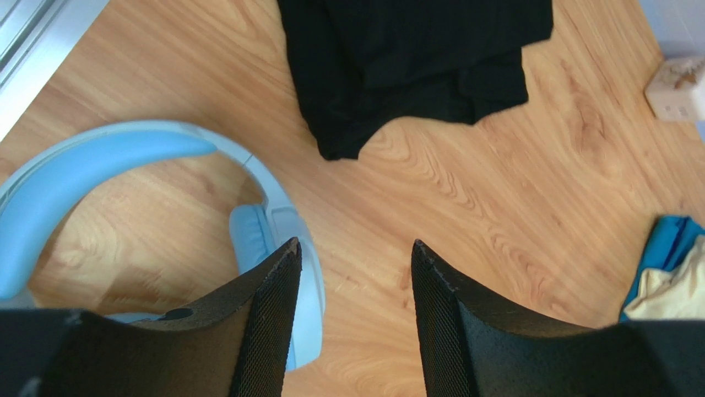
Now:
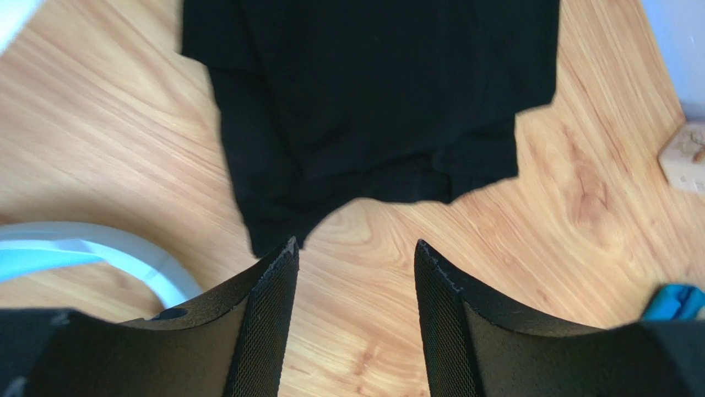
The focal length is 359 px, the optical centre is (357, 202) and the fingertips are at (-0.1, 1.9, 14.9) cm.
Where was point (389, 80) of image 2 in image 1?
[422, 8]
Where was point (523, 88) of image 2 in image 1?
[526, 24]
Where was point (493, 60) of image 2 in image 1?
out of view
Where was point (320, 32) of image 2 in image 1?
out of view
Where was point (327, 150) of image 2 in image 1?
[377, 65]
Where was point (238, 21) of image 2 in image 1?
out of view
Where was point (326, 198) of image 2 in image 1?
[376, 111]
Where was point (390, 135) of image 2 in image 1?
[425, 56]
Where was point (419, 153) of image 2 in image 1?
[448, 73]
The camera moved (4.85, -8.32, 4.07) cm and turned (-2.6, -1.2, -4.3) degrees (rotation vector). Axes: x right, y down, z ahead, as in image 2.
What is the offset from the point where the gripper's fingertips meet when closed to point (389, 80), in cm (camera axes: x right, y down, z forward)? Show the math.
In image 1: (422, 8)
Lens distortion: small
Corrected for the turn = (422, 8) rotated by (2.6, 1.2, 4.3) degrees = (447, -9)
Shift in y = -9 − 80 = -89 px
Pixels from centre = -9 − 202 = -211 px
Depth = (focal length × move down − pixels from centre × move ahead) / shift = (359 × (-8.32) − (-211) × 4.07) / (-89) = (-2986.88 − (-858.77)) / (-89) = -2128.11 / (-89) = 23.9 cm
Right of the camera = (x − centre x) × depth / focal length = (389 − 357) × 23.9 / 359 = 2.1 cm
Down from the camera = (y − centre y) × depth / focal length = (80 − 202) × 23.9 / 359 = -8.1 cm
Offset = (right, down, depth) − fingertips = (2.1, -8.1, 23.9) − (-0.1, 1.9, 14.9) = (2.2, -10.0, 9.0) cm
Is that point where the fingertips would close? no
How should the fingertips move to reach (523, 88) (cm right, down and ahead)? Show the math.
In image 1: (526, 24)
Lens distortion: small
Corrected for the turn = (526, 24) rotated by (2.6, 1.2, 4.3) degrees = (553, 15)
Shift in y = 15 − 88 = -73 px
Pixels from centre = 15 − 202 = -187 px
Depth = (focal length × move down − pixels from centre × move ahead) / shift = (359 × (-8.32) − (-187) × 4.07) / (-73) = (-2986.88 − (-761.09)) / (-73) = -2225.79 / (-73) = 30.5 cm
Right of the camera ≈ 14.2 cm
Down from the camera ≈ -9.8 cm
Offset = (right, down, depth) − fingertips = (14.2, -9.8, 30.5) − (-0.1, 1.9, 14.9) = (14.3, -11.7, 15.6) cm
Is that point where the fingertips would close? no
